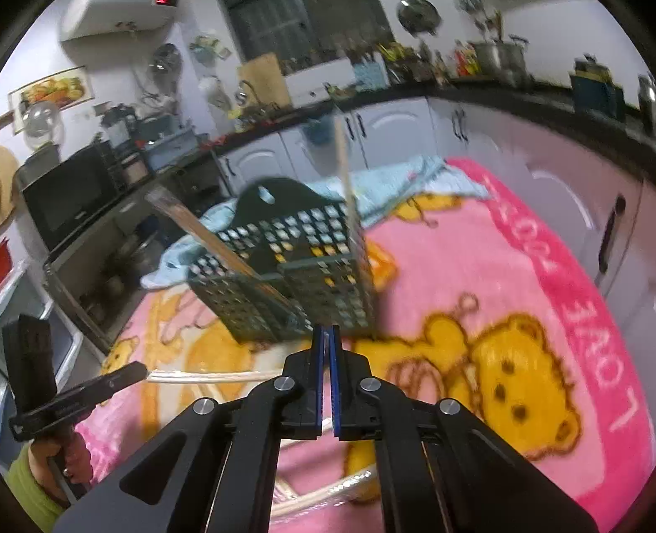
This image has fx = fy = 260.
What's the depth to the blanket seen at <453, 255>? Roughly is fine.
30cm
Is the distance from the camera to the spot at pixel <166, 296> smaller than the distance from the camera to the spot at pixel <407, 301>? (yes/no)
no
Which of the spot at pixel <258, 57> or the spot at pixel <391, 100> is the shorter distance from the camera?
the spot at pixel <391, 100>
